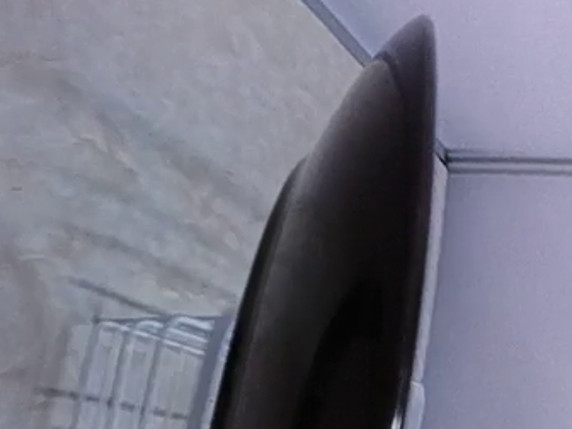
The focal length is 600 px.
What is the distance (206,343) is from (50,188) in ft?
0.565

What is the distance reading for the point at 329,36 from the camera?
0.577 metres

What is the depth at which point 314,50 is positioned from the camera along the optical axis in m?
0.550

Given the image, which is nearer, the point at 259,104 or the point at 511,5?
the point at 259,104

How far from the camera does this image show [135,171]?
14.00 inches

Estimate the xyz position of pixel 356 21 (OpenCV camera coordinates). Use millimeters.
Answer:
(78, -208, 625)

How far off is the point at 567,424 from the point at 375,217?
0.903 meters

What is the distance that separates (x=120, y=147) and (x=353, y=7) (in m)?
0.353

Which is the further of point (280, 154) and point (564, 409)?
point (564, 409)

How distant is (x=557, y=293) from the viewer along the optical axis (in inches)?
34.13

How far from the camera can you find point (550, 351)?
848 millimetres

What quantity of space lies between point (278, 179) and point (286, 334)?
1.404 ft

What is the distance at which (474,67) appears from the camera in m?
0.678

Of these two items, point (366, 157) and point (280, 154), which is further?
point (280, 154)

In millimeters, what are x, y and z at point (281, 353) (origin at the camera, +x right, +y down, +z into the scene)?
(0, 16, 70)

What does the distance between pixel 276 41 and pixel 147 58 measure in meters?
0.158

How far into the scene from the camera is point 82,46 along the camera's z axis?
31.8 cm

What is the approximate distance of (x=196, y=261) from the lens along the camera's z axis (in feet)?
1.336

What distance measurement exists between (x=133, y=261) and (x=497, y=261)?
28.41 inches

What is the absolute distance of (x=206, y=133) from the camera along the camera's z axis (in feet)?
1.366

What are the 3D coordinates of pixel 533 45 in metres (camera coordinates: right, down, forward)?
(0.268, -0.186, 0.600)

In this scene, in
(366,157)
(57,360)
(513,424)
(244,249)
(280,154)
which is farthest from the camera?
(513,424)

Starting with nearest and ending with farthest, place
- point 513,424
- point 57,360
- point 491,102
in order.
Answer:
point 57,360, point 491,102, point 513,424
